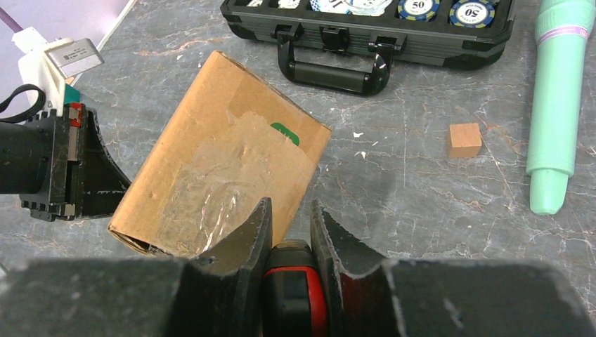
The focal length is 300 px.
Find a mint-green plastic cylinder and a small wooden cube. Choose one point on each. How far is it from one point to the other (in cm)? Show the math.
Mint-green plastic cylinder: pixel (556, 106), depth: about 26.3 cm
Small wooden cube: pixel (464, 140), depth: about 28.1 cm
Gap in the image plane: about 7.6 cm
Depth gap = 28.1 - 26.3 = 1.8 cm
Straight-line distance = sqrt(gap in the image plane^2 + depth gap^2) = sqrt(7.6^2 + 1.8^2) = 7.8 cm
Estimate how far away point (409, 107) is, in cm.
33.4
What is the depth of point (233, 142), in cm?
18.3
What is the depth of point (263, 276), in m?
0.07
